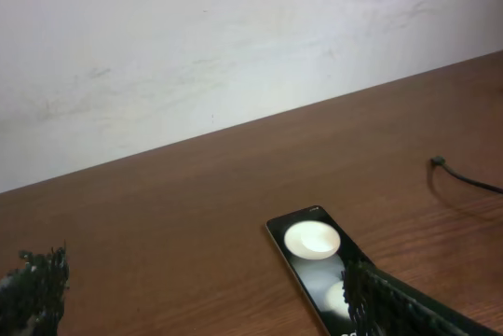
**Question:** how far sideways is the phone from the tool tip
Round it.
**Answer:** 10 cm right

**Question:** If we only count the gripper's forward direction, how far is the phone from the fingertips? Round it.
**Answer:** Approximately 14 cm

